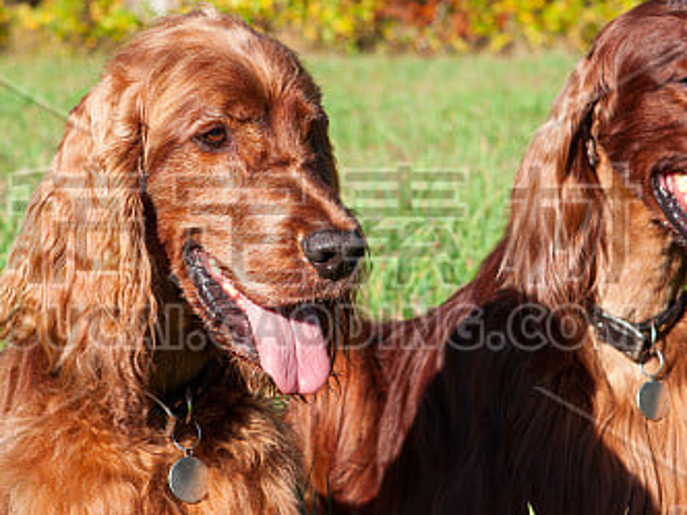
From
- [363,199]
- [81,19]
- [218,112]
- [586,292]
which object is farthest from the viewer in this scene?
[81,19]

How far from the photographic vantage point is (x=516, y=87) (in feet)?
32.6

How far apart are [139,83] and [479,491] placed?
47.2 inches

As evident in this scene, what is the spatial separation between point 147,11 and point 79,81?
2.77m

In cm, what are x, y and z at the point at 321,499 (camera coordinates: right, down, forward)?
(-6, 64, 329)

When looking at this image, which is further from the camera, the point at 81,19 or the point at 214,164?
the point at 81,19

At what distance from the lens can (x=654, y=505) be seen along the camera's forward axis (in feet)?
8.86

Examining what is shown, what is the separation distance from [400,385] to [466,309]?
1.01 feet

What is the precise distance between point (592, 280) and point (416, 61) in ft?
34.3

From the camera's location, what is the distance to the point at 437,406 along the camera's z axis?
3028 millimetres

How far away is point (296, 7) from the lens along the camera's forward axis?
46.5 feet

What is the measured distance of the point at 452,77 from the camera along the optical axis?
1097 centimetres

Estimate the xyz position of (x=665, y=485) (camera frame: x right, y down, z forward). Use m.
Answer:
(0.70, 0.50, 2.70)

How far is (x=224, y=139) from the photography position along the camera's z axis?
7.49 ft

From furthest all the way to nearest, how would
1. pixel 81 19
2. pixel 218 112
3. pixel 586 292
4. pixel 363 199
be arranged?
pixel 81 19 → pixel 363 199 → pixel 586 292 → pixel 218 112

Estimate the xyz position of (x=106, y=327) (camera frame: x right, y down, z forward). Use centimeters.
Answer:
(-43, 13, 222)

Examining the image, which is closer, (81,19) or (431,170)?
(431,170)

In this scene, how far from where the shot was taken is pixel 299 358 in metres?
2.19

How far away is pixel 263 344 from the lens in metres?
2.16

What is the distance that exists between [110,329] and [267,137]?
461 millimetres

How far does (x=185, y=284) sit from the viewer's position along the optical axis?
7.55ft

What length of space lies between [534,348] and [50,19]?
10977mm

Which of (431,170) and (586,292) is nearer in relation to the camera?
(586,292)
